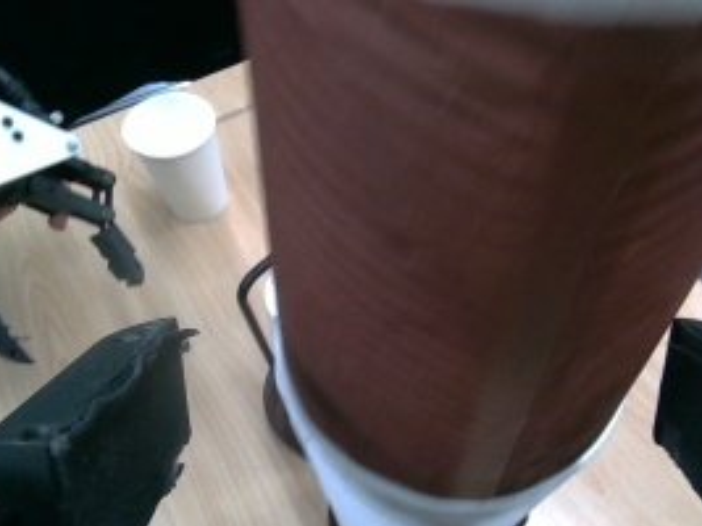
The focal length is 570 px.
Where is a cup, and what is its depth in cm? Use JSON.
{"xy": [169, 127], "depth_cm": 48.7}
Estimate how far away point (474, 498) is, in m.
0.123
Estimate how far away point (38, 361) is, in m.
0.450
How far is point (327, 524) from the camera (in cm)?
37.8
